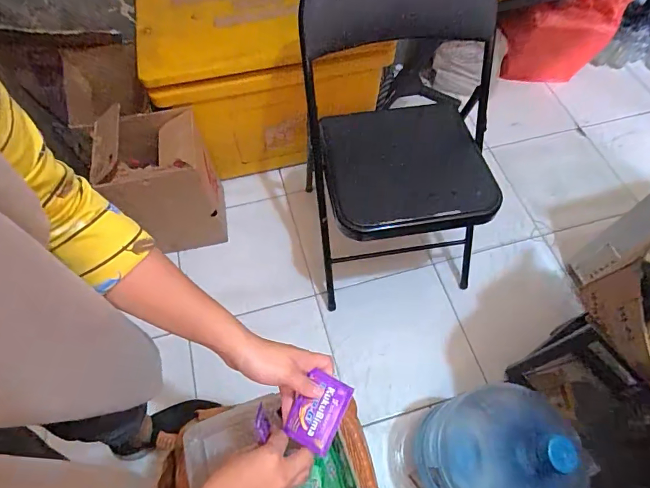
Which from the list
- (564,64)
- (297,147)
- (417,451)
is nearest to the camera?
(417,451)

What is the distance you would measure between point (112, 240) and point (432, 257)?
109.6 centimetres

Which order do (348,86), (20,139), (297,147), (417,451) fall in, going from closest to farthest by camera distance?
(20,139)
(417,451)
(348,86)
(297,147)

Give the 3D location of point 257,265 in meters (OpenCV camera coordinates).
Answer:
(-0.222, 0.070, 1.333)

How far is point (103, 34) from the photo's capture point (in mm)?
1185

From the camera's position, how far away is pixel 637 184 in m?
1.405

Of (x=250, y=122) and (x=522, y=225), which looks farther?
(x=522, y=225)

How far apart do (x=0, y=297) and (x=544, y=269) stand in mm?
1399

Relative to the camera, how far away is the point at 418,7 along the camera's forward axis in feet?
3.254

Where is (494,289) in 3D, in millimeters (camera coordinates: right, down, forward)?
(544, 147, 1297)

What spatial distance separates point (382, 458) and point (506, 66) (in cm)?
145.4

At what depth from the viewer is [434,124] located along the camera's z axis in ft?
3.437

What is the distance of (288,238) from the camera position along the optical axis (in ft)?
4.529

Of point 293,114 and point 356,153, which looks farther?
point 293,114

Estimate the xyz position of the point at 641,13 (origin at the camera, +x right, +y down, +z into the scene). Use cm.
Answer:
(124.4, -90.8, 158.8)

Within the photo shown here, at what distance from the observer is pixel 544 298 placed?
1.271 meters

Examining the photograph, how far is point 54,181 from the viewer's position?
317 millimetres

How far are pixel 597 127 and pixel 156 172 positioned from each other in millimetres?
1588

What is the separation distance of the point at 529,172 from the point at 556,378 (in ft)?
2.397

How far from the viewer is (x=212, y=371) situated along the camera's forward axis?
109.4 cm

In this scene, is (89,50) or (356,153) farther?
(89,50)

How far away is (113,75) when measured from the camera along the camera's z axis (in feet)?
4.165

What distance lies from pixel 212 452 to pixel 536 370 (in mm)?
980
